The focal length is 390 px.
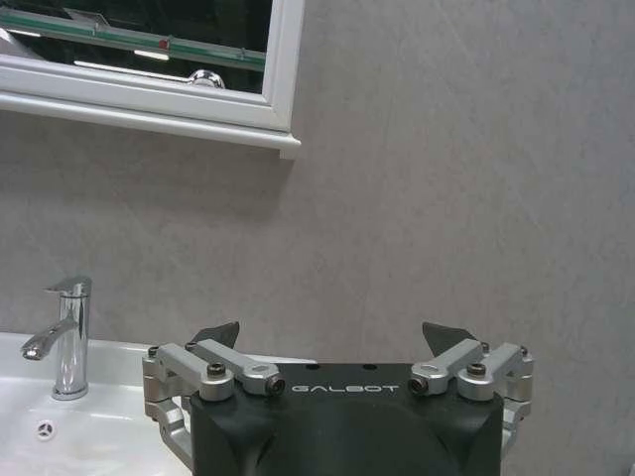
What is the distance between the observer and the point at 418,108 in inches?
27.38

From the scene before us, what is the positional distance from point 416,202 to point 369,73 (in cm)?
24.4

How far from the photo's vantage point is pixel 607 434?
78.2 cm

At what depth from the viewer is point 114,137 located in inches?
25.56

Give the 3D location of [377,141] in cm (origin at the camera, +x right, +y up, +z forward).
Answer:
(11.4, 17.7, 69.3)

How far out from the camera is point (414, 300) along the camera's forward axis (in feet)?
2.366

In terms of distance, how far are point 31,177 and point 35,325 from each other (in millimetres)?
255

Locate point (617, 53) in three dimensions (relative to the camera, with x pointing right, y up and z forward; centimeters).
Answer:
(57.6, 35.5, 72.7)

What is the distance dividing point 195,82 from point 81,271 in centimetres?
37.5

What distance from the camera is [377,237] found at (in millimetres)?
705

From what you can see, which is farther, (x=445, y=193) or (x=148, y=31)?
(x=445, y=193)

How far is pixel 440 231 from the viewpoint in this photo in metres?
0.717

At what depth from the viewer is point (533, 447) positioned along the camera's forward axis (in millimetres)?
770

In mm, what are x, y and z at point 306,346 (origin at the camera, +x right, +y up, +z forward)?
(-14, -196, 708)

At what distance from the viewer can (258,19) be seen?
59.2 cm

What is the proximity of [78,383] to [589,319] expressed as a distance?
937mm

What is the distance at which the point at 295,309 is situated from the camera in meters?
0.701

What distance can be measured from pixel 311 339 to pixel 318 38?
535 mm

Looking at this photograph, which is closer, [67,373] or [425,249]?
[67,373]

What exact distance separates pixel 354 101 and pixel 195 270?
16.09 inches
